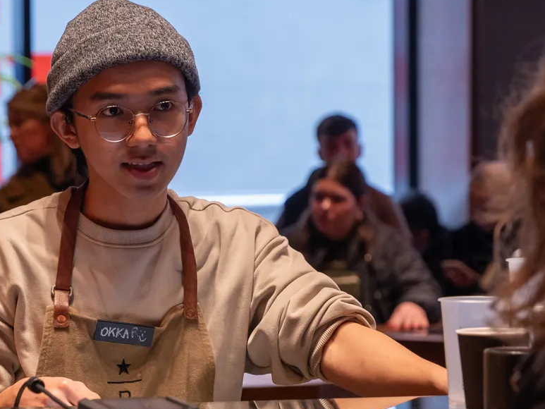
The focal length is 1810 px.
Can you estimate how far the black coffee cup at pixel (476, 359) is from the round wire-rim glasses at pixel (151, 117)?
59cm

Looking at the picture, what's the actual width of the black coffee cup at pixel (476, 359)?
9cm

What's your best estimate of how long the white paper cup at pixel (450, 328) is?
12cm

I'm curious how long the round wire-rim glasses is.
14cm

Hey, which is nearer the camera, the black coffee cup at pixel (476, 359) or the round wire-rim glasses?
The black coffee cup

